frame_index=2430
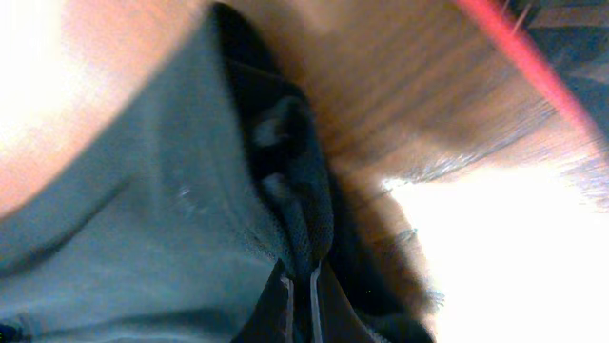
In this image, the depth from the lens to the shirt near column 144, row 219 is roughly 0.18 metres.
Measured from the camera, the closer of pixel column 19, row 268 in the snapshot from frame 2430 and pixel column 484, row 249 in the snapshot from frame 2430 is pixel column 484, row 249 in the snapshot from frame 2430.
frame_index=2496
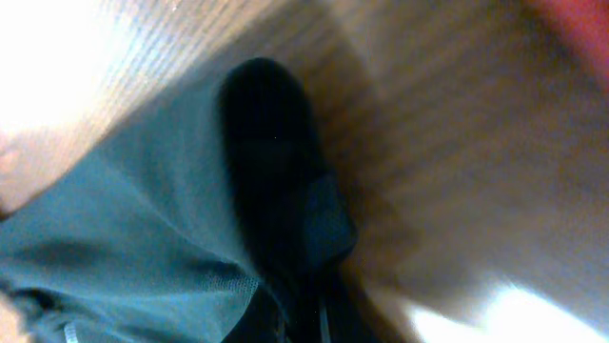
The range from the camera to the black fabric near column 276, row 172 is 0.09 metres.
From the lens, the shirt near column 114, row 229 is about 0.18 metres away.
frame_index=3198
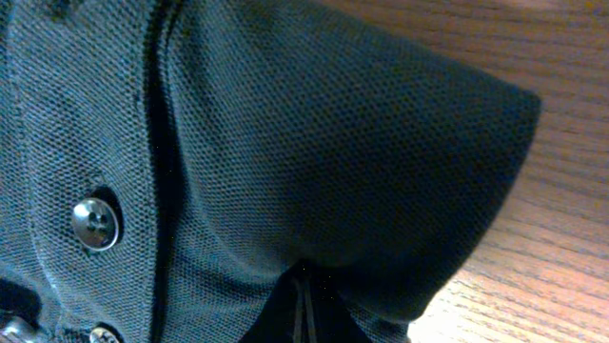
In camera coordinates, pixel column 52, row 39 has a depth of 0.08 metres.
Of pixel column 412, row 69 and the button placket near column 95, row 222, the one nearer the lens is pixel column 412, row 69.
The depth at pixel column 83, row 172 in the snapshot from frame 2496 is 0.18 metres.
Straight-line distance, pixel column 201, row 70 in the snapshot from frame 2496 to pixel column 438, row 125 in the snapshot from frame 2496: 0.08 metres.
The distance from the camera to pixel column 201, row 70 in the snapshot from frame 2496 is 0.10 metres.
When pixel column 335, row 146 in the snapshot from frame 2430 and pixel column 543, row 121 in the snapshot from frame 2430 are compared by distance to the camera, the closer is pixel column 543, row 121 in the snapshot from frame 2430.
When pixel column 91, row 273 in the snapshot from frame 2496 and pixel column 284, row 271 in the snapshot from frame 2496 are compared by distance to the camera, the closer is pixel column 284, row 271 in the snapshot from frame 2496.
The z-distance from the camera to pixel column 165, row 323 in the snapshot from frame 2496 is 0.18 metres.
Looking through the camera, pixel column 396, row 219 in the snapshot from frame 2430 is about 0.12 metres away.
